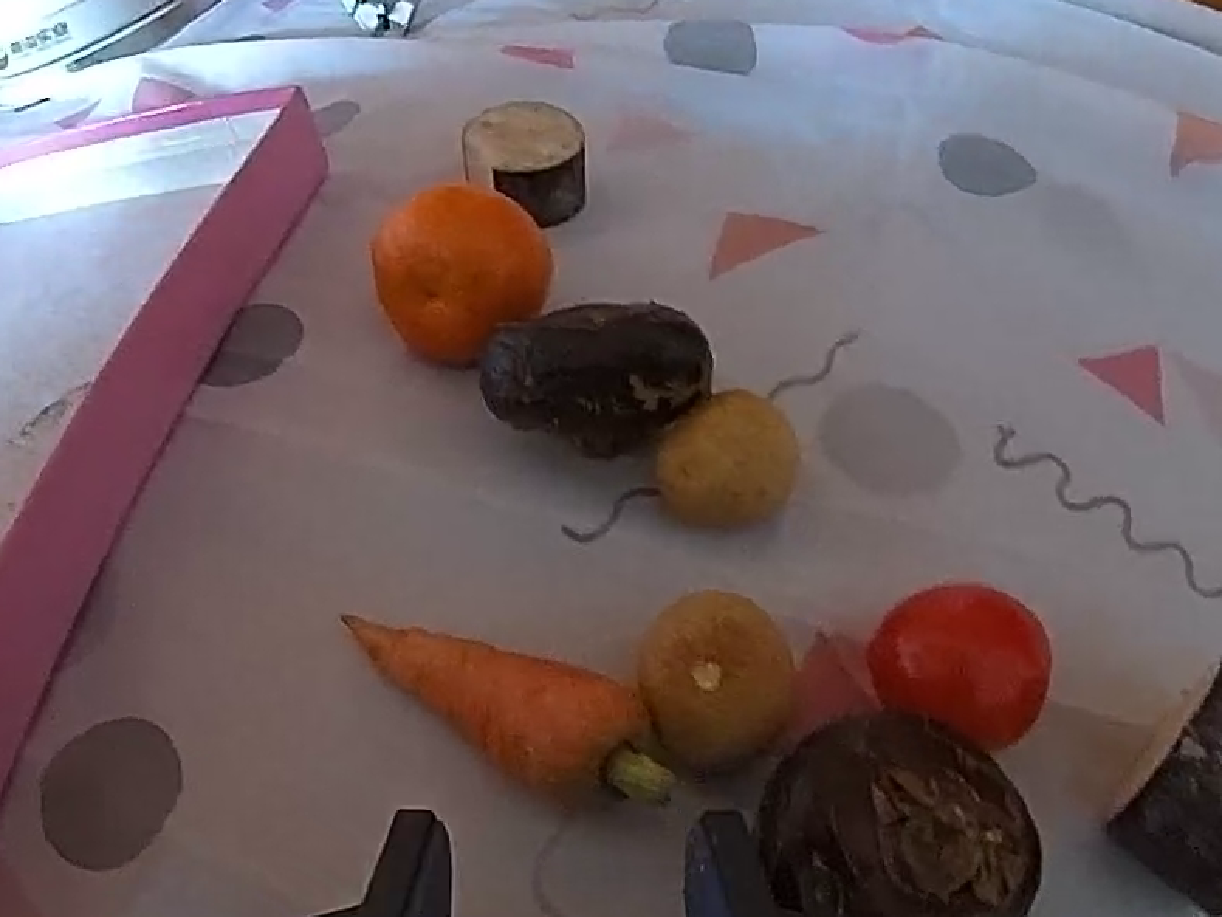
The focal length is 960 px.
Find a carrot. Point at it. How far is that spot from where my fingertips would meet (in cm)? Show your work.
Where the fingertips would meet: at (571, 846), depth ≈ 12.9 cm
Carrot: at (564, 730), depth ≈ 14.0 cm
Ahead = object depth − fingertip depth = 14.0 − 12.9 = 1.1 cm
Right of the fingertips ≈ -0.1 cm
Down from the fingertips ≈ -1.5 cm
Straight-line distance = √(ahead² + right² + down²) = √(1.1² + (-0.1)² + (-1.5)²) = 1.9 cm
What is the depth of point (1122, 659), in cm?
15.9
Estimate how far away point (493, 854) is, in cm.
14.9
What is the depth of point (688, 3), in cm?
32.4
